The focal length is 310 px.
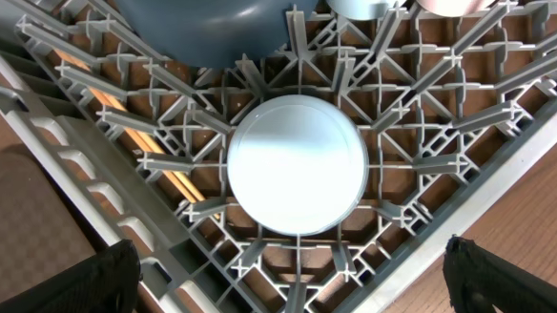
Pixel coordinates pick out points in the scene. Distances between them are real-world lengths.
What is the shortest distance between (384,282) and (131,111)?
302 mm

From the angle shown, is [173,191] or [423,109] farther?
[173,191]

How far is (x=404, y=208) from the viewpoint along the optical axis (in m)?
0.28

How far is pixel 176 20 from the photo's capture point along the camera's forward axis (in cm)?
22.8

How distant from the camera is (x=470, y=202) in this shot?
262mm

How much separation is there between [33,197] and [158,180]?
0.494 ft

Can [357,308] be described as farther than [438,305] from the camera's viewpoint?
No

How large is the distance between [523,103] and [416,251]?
0.17 meters

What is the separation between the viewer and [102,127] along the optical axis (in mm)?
326

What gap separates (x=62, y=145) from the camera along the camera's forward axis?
0.27m

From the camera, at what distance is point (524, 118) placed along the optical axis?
27.9cm

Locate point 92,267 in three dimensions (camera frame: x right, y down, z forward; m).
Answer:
(-0.046, 0.028, 0.078)

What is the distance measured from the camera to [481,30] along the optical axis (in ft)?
0.77

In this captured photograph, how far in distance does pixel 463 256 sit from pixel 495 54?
0.937ft

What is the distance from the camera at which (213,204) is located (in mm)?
265

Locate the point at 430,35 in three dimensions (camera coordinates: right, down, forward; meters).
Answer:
(0.148, -0.118, 0.295)

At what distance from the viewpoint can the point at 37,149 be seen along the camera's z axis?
0.783 feet

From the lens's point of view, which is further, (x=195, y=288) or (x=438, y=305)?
(x=438, y=305)

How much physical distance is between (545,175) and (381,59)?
18.8 centimetres

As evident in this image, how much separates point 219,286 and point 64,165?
16.6 centimetres

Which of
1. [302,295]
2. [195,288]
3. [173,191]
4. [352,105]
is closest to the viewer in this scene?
[195,288]

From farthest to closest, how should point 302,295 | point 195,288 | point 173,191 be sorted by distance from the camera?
point 173,191 → point 302,295 → point 195,288

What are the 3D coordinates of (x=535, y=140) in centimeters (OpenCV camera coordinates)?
(22.0, -1.3, 25.7)
